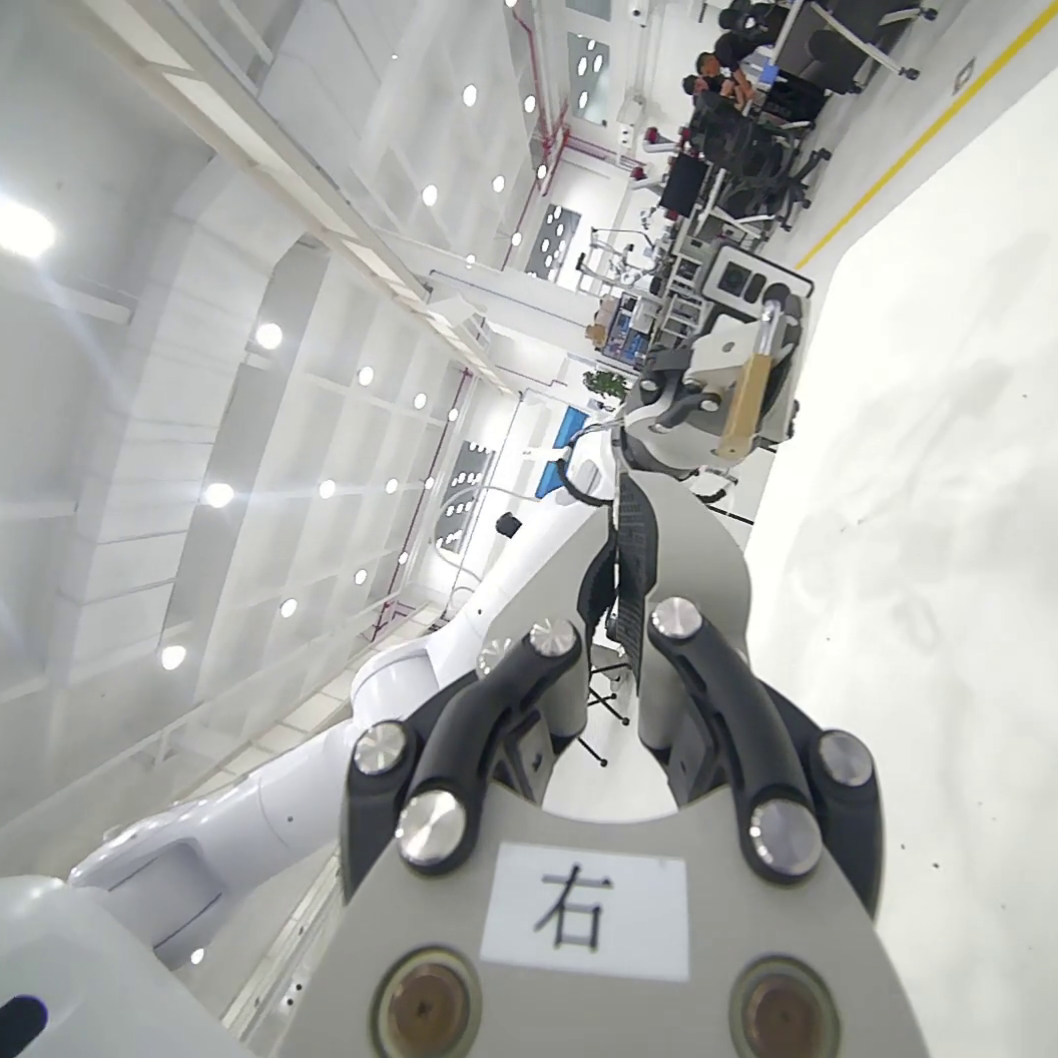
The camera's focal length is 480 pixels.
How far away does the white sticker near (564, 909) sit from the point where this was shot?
approximately 0.051 metres

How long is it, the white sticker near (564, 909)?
approximately 0.022 metres

